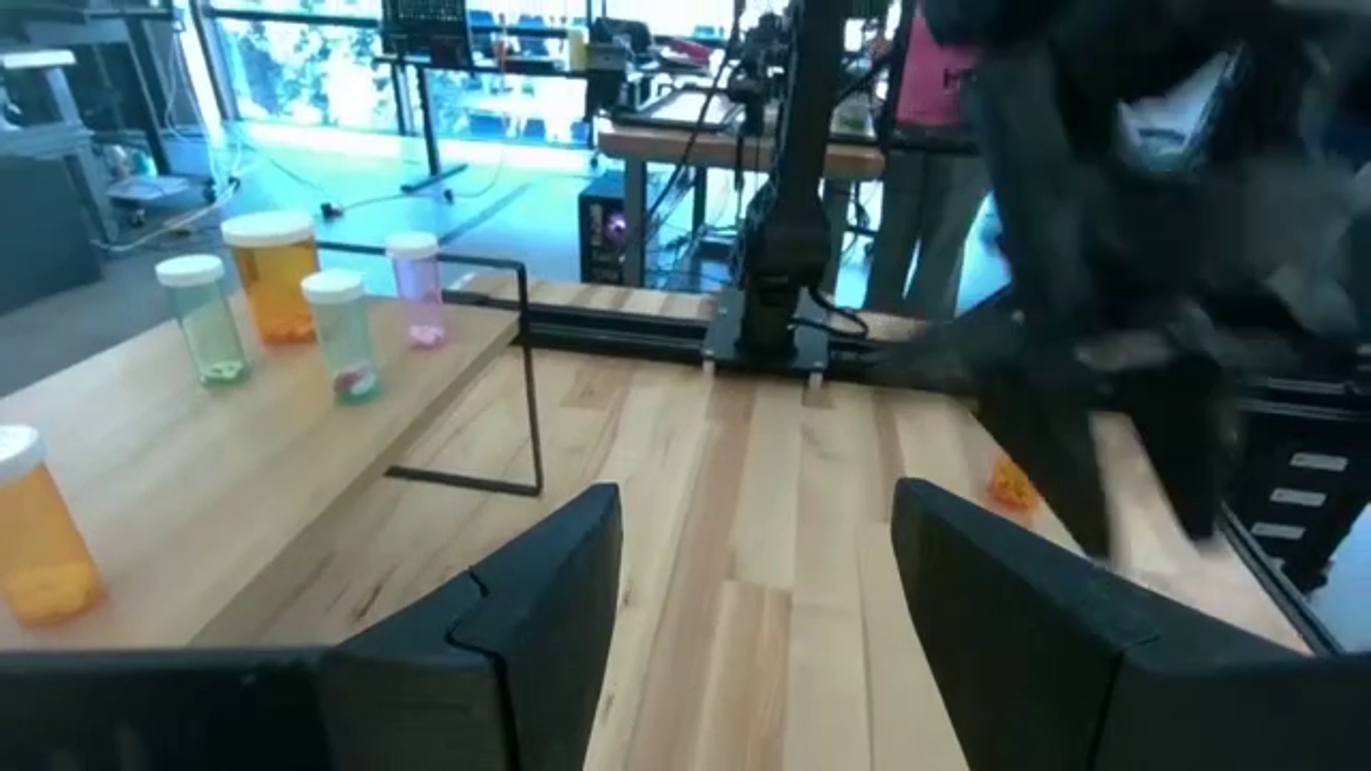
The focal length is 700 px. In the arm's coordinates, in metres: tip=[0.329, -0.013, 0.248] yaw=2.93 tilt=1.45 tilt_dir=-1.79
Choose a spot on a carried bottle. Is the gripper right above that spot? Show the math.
Carried bottle: at (187, 275)
Going straight down, the gripper lands: below the picture
Error right in the picture ~ -0.248 m
Error up in the picture ~ 0.227 m
Picture right, in the arm's axes = (cos(yaw), sin(yaw)) = (cos(2.93), sin(2.93)) = (-0.978, 0.210)
Picture up, in the arm's axes = (-sin(yaw), cos(yaw)) = (-0.210, -0.978)
Move = error right * picture right + error up * picture up = -0.248 * (-0.978, 0.210) + 0.227 * (-0.210, -0.978) = (0.195, -0.274) m
New position = tip + move = (0.329, -0.013) + (0.195, -0.274) = (0.524, -0.287) m
Distance to move = sqrt(0.195**2 + (-0.274)**2) = 0.336 m
Lined up (within 0.02 m)? 0.336 >= 0.02, so no
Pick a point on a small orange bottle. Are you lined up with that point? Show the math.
Small orange bottle: at (50, 577)
Going straight down, the gripper lands: below the picture
Error right in the picture ~ -0.208 m
Error up in the picture ~ 0.078 m
Picture right, in the arm's axes = (cos(yaw), sin(yaw)) = (cos(2.93), sin(2.93)) = (-0.978, 0.210)
Picture up, in the arm's axes = (-sin(yaw), cos(yaw)) = (-0.210, -0.978)
Move = error right * picture right + error up * picture up = -0.208 * (-0.978, 0.210) + 0.078 * (-0.210, -0.978) = (0.187, -0.120) m
New position = tip + move = (0.329, -0.013) + (0.187, -0.120) = (0.516, -0.133) m
Distance to move = sqrt(0.187**2 + (-0.120)**2) = 0.222 m
Lined up (within 0.02 m)? 0.222 >= 0.02, so no
